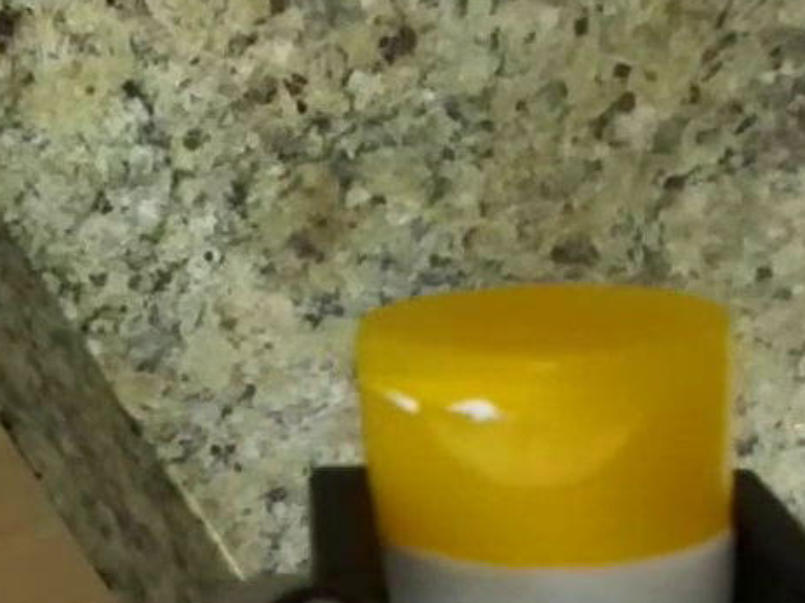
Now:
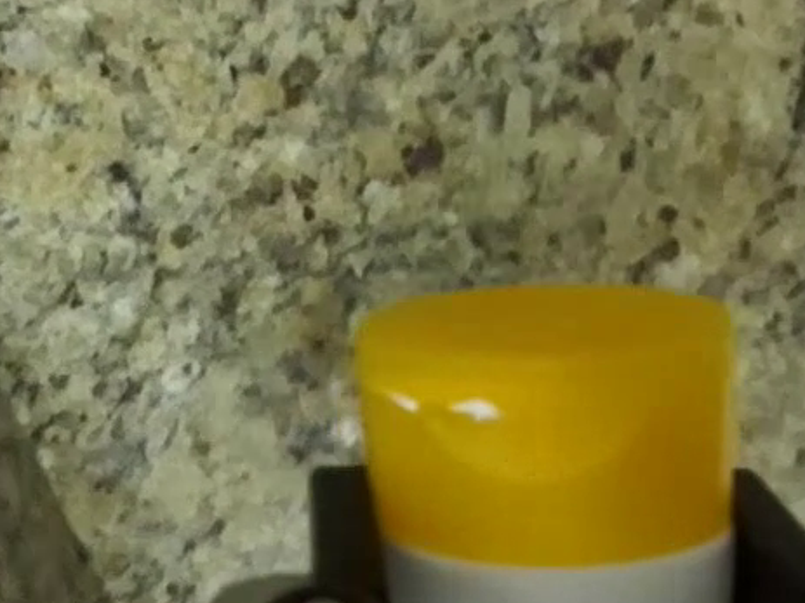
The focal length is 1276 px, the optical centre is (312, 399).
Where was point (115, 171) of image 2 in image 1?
[128, 88]
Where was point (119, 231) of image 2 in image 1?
[137, 142]
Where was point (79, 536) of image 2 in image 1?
[129, 411]
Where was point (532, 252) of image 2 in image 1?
[503, 119]
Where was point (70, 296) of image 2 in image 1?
[100, 203]
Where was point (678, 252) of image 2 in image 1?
[635, 104]
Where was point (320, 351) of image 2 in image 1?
[323, 228]
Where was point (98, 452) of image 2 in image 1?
[138, 338]
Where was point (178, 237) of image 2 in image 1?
[189, 141]
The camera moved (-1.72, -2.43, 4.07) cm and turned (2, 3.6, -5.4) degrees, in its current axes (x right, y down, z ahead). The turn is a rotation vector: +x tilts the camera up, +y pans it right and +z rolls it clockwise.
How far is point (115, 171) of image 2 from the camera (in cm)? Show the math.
Match in image 1: (128, 88)
Lens distortion: small
With the camera's turn undone = (128, 88) rotated by (-2, -3.6, 5.4) degrees = (75, 112)
Shift in y = 112 - 171 = -59 px
Pixels from centre = 112 - 399 = -287 px
Depth = (focal length × move down - pixels from centre × move ahead) / shift = (1276 × (-2.43) - (-287) × 4.07) / (-59) = (-3100.68 - (-1168.09)) / (-59) = -1932.59 / (-59) = 32.8 cm
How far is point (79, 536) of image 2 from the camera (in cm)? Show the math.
Match in image 1: (129, 411)
Lens distortion: small
With the camera's turn undone = (129, 411) rotated by (-2, -3.6, 5.4) degrees = (44, 435)
Shift in y = 435 - 536 = -101 px
Pixels from centre = 435 - 399 = 36 px
Depth = (focal length × move down - pixels from centre × move ahead) / shift = (1276 × (-2.43) - 36 × 4.07) / (-101) = (-3100.68 - 146.52) / (-101) = -3247.2 / (-101) = 32.2 cm
